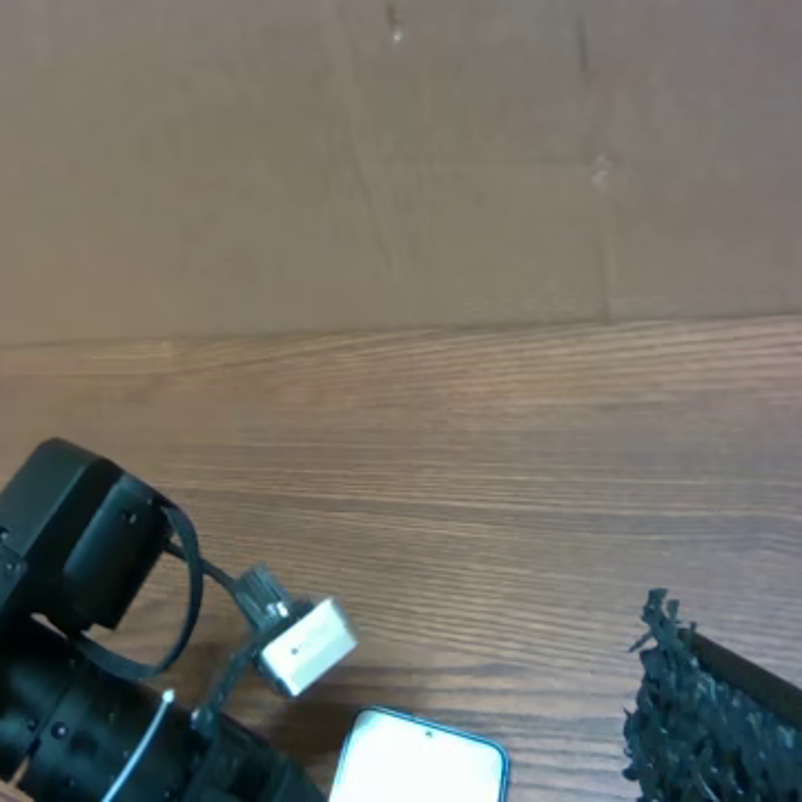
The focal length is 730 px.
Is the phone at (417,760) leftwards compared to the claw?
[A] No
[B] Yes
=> A
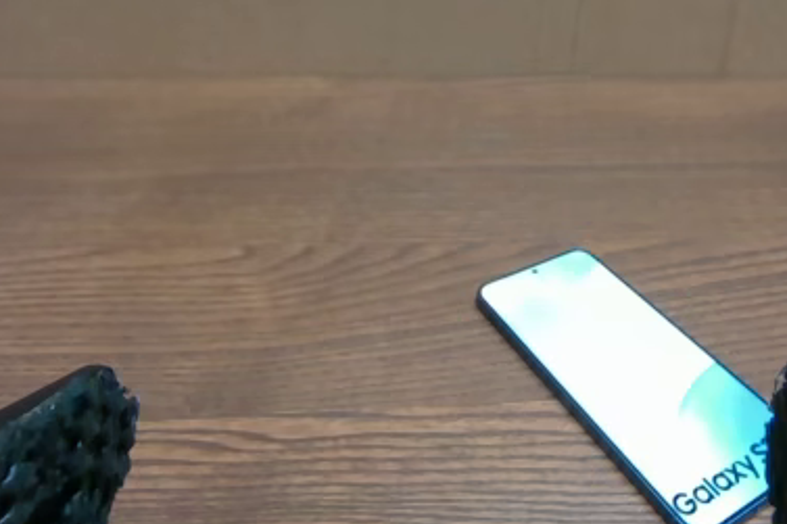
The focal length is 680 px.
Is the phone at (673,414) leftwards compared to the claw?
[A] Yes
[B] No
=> B
